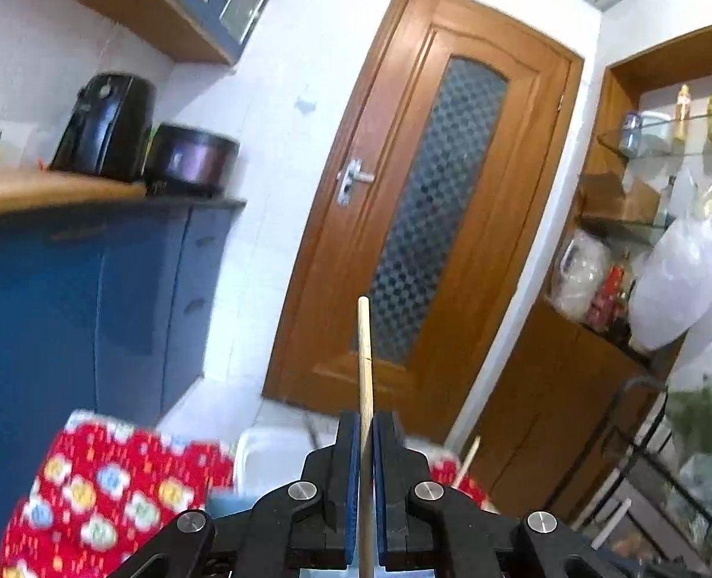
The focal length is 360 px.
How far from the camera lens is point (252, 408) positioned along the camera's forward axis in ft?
4.60

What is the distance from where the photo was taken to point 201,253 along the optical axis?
1.13 meters

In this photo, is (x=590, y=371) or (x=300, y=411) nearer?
(x=590, y=371)

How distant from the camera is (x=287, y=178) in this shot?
4.321 feet

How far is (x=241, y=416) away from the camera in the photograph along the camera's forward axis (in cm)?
132.9

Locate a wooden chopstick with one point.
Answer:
[366,370]

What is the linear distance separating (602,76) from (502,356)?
53.10 inches

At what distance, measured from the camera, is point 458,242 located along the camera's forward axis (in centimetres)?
135.5

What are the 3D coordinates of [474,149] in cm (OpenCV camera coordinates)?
(45.1, -55.2, 127.8)

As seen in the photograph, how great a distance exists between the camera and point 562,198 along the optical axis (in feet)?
4.19

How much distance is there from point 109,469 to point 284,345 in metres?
1.14

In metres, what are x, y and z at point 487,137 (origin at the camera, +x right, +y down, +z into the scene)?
(0.507, -0.609, 1.264)

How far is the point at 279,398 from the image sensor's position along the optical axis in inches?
58.77

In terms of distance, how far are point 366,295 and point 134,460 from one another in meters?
1.13

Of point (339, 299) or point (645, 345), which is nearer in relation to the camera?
point (645, 345)

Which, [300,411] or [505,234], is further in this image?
[300,411]

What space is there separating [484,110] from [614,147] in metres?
0.55

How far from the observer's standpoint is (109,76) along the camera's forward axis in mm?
622
